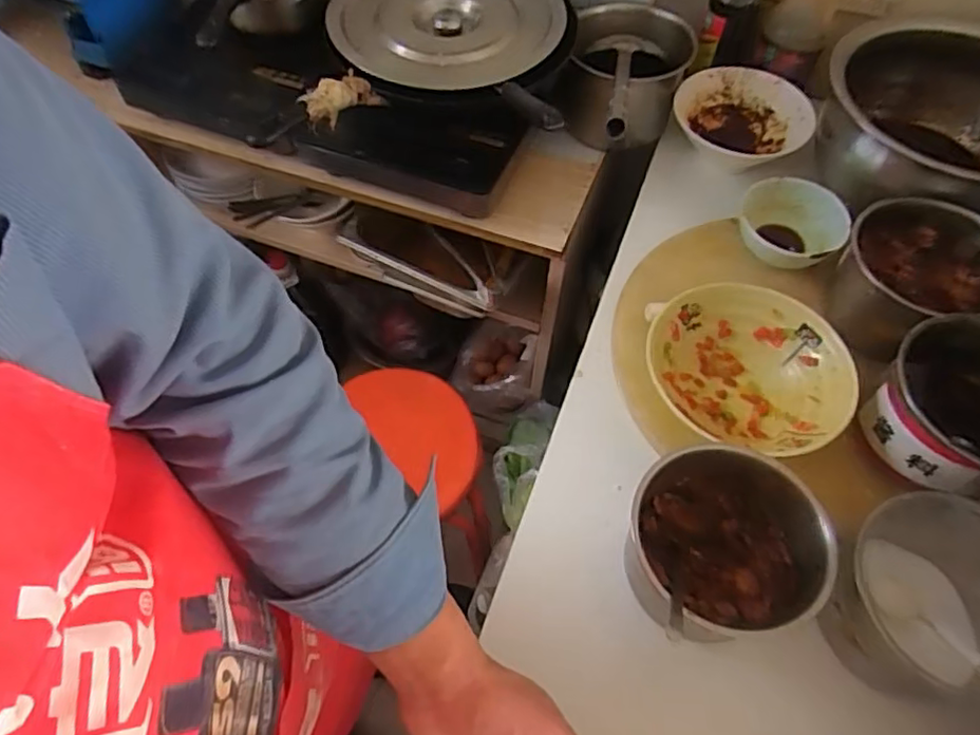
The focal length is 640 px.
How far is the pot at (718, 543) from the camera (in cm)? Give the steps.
Edges: (626, 544), (836, 544)
Physical size ≈ 18.3 cm
Apparent size = 836 - 626 = 210 px
Distance = focal length · physical size / apparent size = 640 · 18.3 / 210 = 55.8 cm
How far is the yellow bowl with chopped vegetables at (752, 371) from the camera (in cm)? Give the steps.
Edges: (648, 371), (857, 371)
Physical size ≈ 20.9 cm
Apparent size = 857 - 648 = 209 px
Distance = focal length · physical size / apparent size = 640 · 20.9 / 209 = 64.0 cm
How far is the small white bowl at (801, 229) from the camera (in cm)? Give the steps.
Edges: (737, 223), (852, 223)
Physical size ≈ 13.2 cm
Apparent size = 852 - 737 = 115 px
Distance = focal length · physical size / apparent size = 640 · 13.2 / 115 = 73.5 cm
